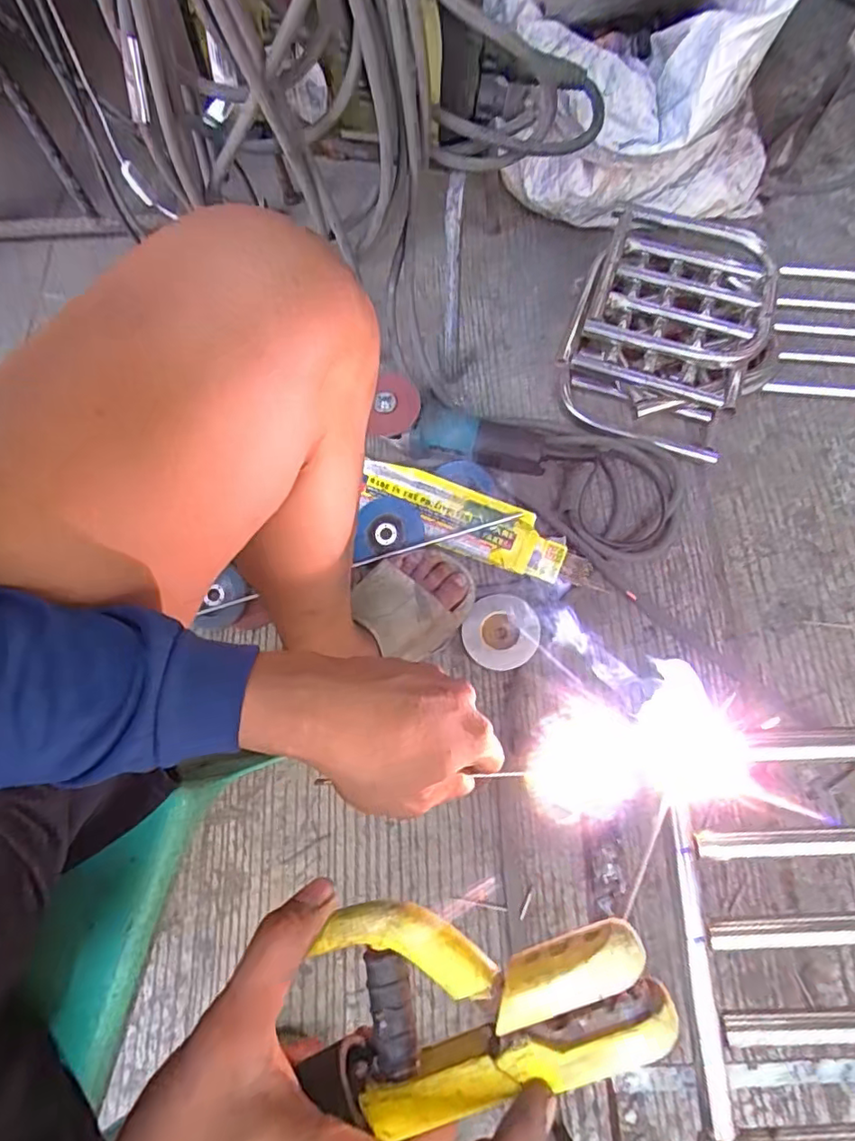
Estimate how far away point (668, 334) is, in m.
0.788
